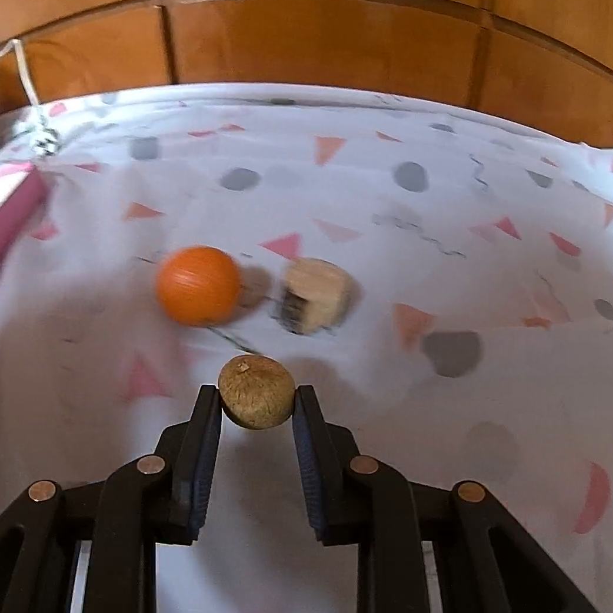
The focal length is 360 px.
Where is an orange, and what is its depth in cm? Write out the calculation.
Position in the image: (199, 279)
Edge pixels: (156, 286), (240, 286)
Span in the image = 240 - 156 = 84 px
Real span: about 4.1 cm
Depth = focal length * real span / span in the image = 360 * 4.1 / 84 = 17.6 cm
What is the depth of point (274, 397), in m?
0.11
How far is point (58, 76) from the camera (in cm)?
40.3
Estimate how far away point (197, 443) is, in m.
0.09
